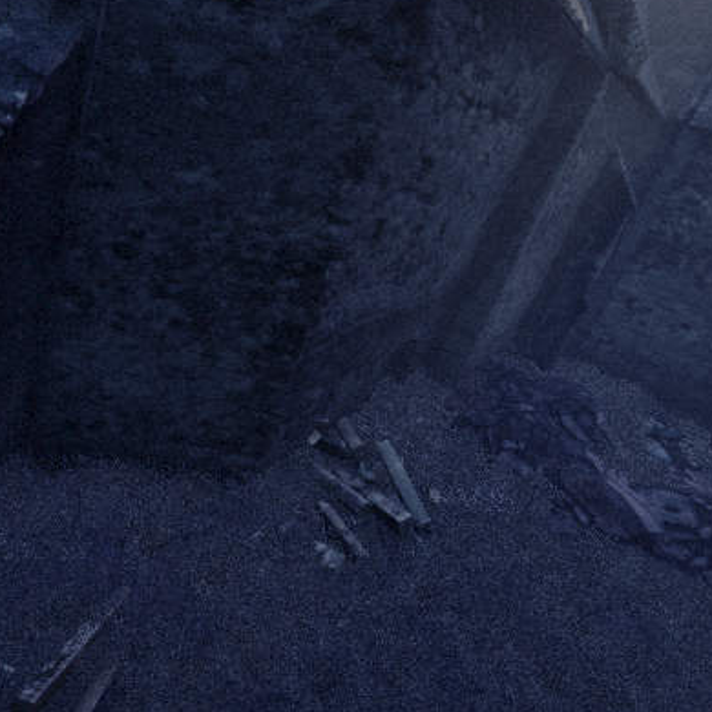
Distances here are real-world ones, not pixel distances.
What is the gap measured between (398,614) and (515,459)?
4329 mm

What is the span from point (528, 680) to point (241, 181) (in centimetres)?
607

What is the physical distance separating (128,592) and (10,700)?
1.46 meters

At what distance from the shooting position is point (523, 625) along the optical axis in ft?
25.6

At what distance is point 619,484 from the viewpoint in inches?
468

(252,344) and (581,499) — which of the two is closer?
(252,344)

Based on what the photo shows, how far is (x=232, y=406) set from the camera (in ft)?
23.9

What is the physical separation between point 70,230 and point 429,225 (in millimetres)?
5082

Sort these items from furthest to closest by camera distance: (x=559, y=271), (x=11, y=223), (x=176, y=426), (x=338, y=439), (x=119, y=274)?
(x=559, y=271), (x=338, y=439), (x=176, y=426), (x=119, y=274), (x=11, y=223)

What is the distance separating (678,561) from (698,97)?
1089 cm

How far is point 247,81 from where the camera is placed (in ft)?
17.7

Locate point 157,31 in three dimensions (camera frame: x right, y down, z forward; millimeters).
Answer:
(-1813, -2967, 4932)

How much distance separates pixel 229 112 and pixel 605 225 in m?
11.6

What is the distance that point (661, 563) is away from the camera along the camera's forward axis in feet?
31.5

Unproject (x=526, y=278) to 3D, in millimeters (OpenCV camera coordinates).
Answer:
(3695, -1779, 13432)

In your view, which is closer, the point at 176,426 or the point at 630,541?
the point at 176,426

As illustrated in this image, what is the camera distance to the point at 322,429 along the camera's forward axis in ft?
29.8

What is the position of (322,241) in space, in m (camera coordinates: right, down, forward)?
(-0.41, -1.30, 6.50)

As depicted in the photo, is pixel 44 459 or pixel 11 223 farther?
pixel 44 459

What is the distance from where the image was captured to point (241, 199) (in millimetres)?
5970

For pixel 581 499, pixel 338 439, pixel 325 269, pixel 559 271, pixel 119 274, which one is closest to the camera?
pixel 119 274

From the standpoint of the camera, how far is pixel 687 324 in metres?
16.3

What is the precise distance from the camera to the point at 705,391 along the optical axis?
16.4 meters
